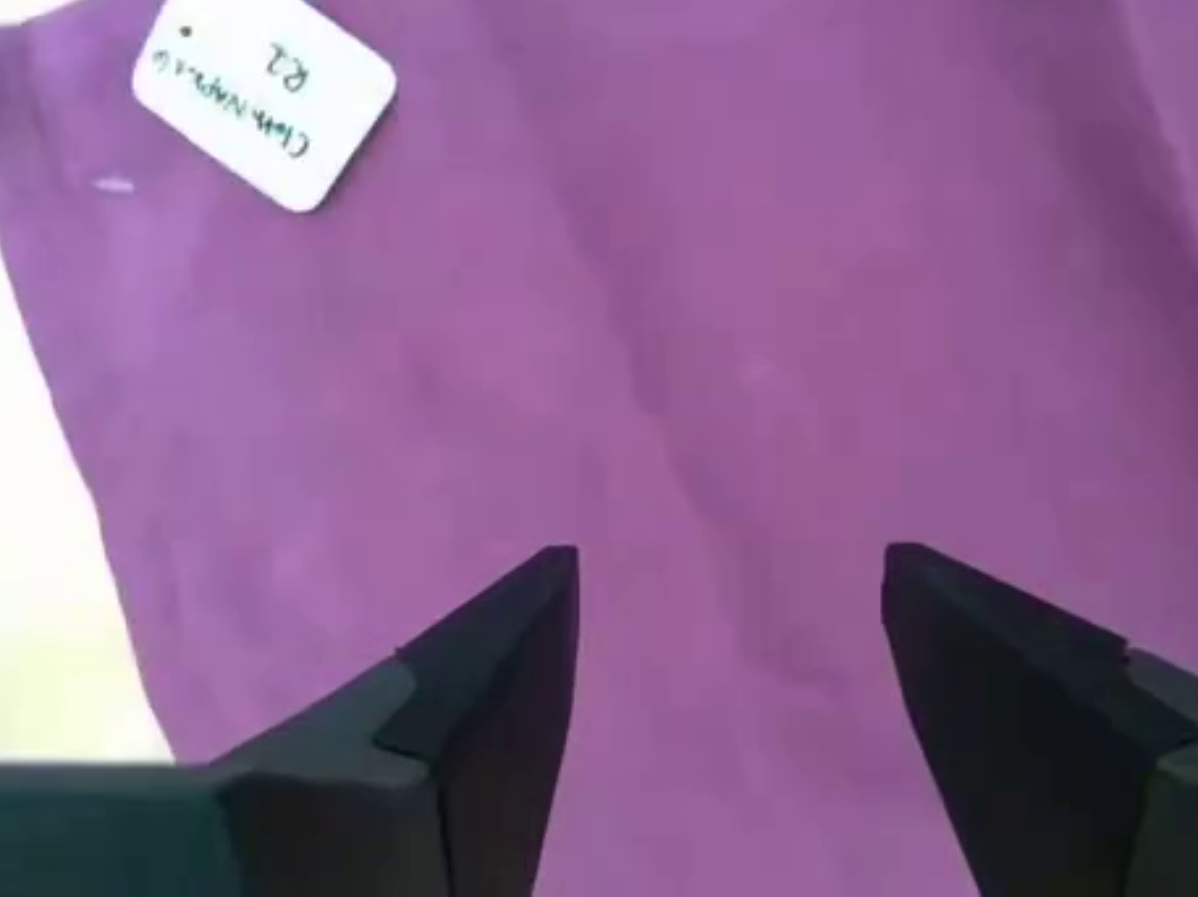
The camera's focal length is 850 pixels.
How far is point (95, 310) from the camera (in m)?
0.175
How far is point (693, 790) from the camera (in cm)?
16.5
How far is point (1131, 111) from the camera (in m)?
0.158
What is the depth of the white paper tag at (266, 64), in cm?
17.1
